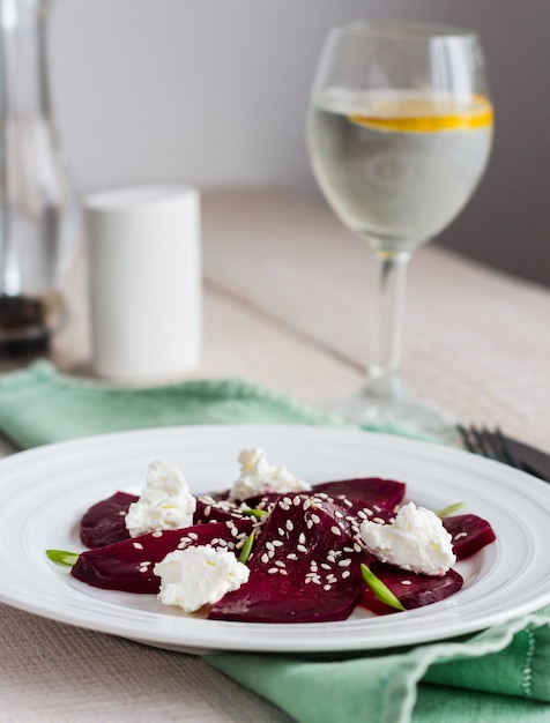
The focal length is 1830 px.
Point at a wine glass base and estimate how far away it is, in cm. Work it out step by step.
Position in the image: (396, 412)
Endpoints: (325, 404), (456, 429)
Apparent size = √((456 − 325)² + (429 − 404)²) = 133 px
Real size ≈ 6.6 cm
Distance = focal length × real size ÷ apparent size = 1830 × 6.6 ÷ 133 = 90.8 cm
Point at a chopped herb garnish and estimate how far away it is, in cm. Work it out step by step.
Position in the image: (380, 588)
Endpoints: (361, 564), (399, 609)
Apparent size = √((399 − 361)² + (609 − 564)²) = 59 px
Real size ≈ 2.0 cm
Distance = focal length × real size ÷ apparent size = 1830 × 2.0 ÷ 59 = 62.0 cm
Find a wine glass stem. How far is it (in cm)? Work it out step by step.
Position in the image: (389, 317)
Endpoints: (385, 381), (394, 253)
Apparent size = √((394 − 385)² + (381 − 253)²) = 128 px
Real size ≈ 6.5 cm
Distance = focal length × real size ÷ apparent size = 1830 × 6.5 ÷ 128 = 92.9 cm
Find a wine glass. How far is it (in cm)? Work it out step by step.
Position in the image: (398, 174)
Endpoints: (394, 427), (401, 25)
Apparent size = √((401 − 394)² + (427 − 25)²) = 402 px
Real size ≈ 19.3 cm
Distance = focal length × real size ÷ apparent size = 1830 × 19.3 ÷ 402 = 87.9 cm
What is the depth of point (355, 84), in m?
0.876
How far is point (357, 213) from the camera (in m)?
0.894
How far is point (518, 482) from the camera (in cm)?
71.5
